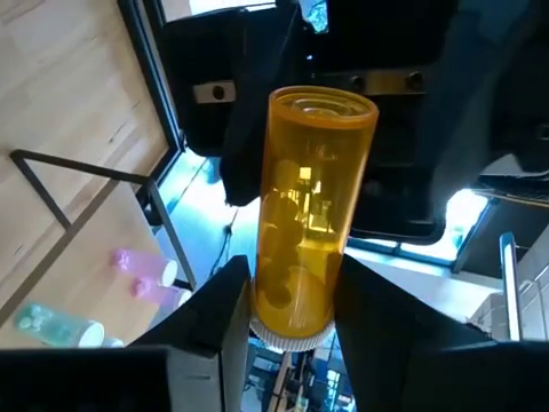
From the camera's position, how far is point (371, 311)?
0.08 meters

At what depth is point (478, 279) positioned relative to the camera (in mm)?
4081

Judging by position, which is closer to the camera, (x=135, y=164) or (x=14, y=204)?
(x=14, y=204)

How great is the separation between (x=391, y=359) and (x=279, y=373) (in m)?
3.16

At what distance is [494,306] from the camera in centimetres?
398.2

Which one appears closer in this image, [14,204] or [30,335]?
[30,335]

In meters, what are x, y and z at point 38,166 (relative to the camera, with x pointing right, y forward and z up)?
(-0.283, 0.429, 0.047)

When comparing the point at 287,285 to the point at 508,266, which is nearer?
the point at 287,285

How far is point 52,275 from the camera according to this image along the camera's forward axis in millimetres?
294

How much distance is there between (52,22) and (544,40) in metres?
0.47

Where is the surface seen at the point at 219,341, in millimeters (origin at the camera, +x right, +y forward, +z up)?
(-9, 59, -22)

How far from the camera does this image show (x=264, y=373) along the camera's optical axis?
330.8 centimetres

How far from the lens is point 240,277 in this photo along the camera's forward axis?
0.09 metres

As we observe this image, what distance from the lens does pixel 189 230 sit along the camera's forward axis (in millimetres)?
2704

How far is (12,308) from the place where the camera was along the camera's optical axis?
0.877ft

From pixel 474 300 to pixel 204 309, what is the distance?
473.0cm

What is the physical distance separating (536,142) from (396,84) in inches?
1.93

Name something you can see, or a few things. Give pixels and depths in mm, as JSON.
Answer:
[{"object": "orange bottle", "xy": [307, 212], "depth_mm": 85}]
